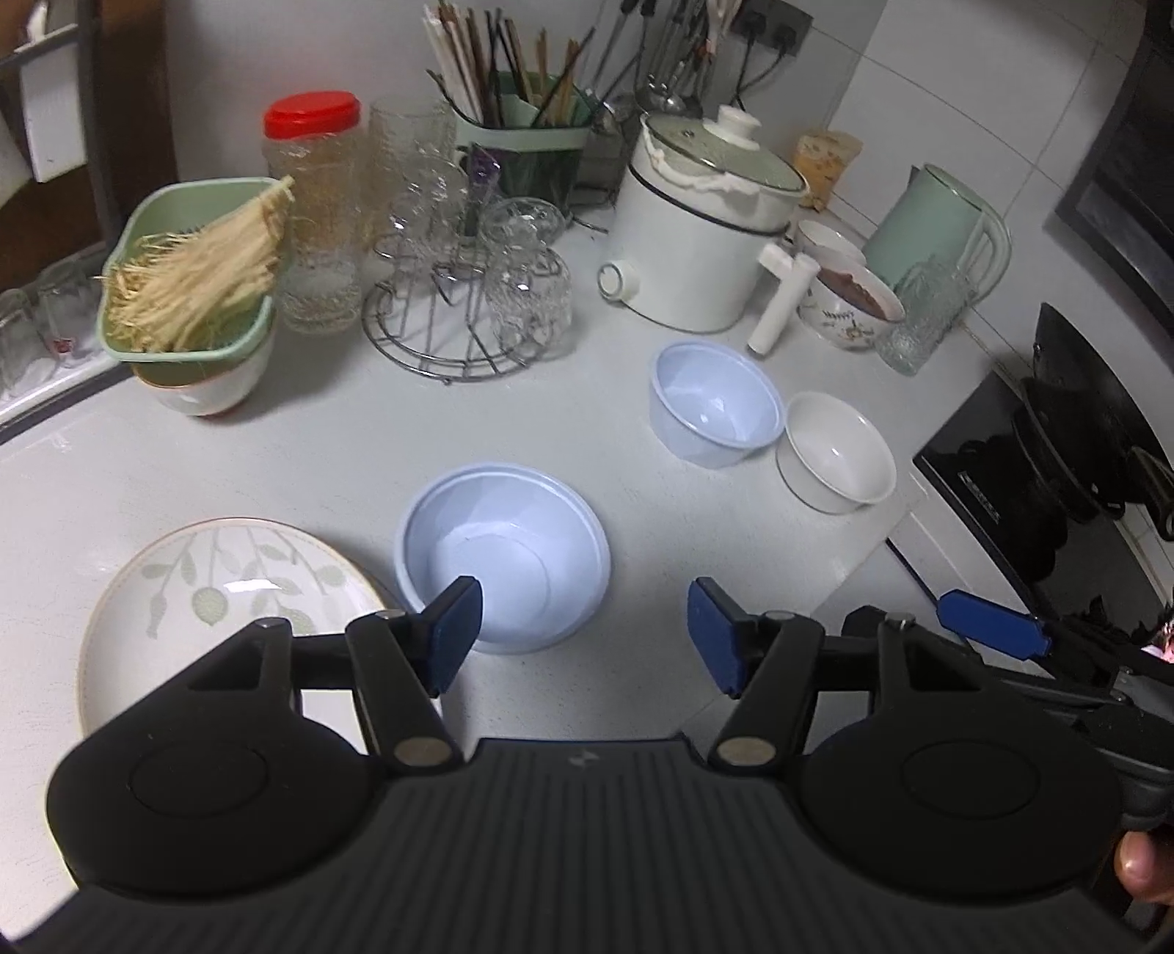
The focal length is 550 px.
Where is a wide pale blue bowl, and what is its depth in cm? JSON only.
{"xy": [507, 558], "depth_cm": 34.1}
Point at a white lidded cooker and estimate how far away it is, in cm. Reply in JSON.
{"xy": [698, 243], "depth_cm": 45.6}
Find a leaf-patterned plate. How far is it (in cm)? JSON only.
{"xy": [221, 602], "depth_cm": 24.6}
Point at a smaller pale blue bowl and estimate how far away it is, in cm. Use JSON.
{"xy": [712, 412], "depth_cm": 47.8}
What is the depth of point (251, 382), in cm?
32.9
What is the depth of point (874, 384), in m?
0.592
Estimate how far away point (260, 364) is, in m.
0.328
